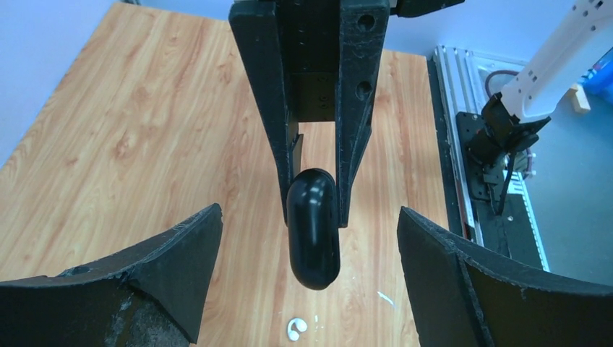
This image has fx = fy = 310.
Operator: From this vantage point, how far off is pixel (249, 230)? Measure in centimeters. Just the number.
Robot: 47.2
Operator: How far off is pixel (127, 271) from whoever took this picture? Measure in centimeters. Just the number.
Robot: 7.3
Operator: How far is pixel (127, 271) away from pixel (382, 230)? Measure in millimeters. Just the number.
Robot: 462
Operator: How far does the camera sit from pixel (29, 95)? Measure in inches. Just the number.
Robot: 19.5
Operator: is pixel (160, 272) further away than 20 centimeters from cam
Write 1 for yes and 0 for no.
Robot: 0
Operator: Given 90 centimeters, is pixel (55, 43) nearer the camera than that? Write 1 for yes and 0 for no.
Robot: 1
